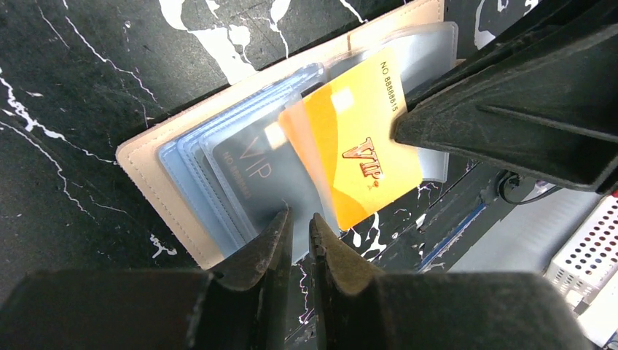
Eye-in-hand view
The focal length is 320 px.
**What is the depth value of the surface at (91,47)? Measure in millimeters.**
92 mm

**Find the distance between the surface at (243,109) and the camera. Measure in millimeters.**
121 mm

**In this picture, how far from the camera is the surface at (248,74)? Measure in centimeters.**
12.2 cm

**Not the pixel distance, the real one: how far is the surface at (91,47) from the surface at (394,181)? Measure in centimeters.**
14.1 cm

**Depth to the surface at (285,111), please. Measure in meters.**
0.127 m

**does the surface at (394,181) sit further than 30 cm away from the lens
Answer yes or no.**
no

